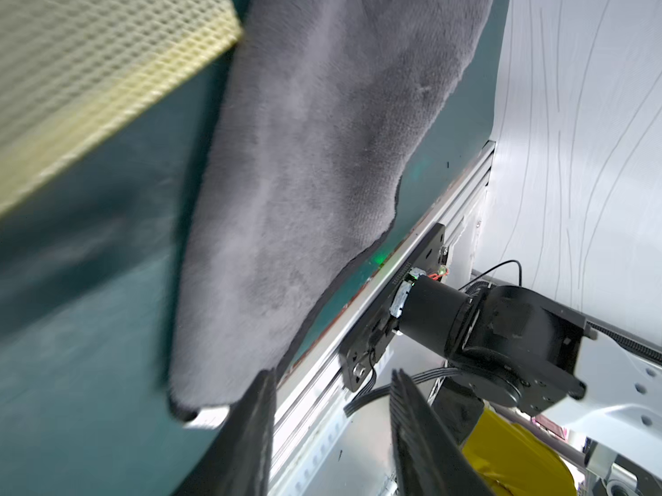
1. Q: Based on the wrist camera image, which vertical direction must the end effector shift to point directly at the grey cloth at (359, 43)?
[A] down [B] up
B
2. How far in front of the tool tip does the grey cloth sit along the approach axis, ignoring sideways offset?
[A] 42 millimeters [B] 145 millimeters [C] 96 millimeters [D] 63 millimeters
C
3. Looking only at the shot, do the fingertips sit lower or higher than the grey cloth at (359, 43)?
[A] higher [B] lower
B
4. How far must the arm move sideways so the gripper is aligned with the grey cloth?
right by 10 millimeters
